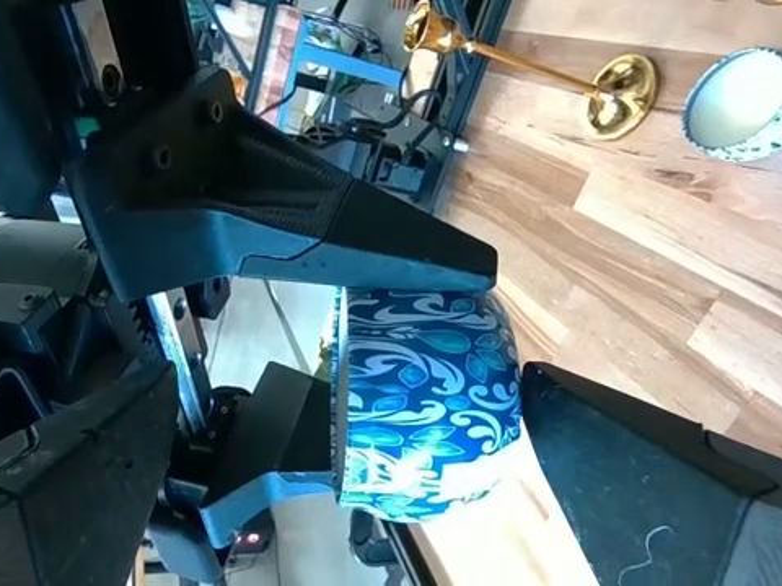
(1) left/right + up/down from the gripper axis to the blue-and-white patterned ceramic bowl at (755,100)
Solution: Right: 24.1 centimeters; up: 6.0 centimeters.
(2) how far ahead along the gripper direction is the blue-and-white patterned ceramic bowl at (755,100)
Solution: About 22.5 centimeters.
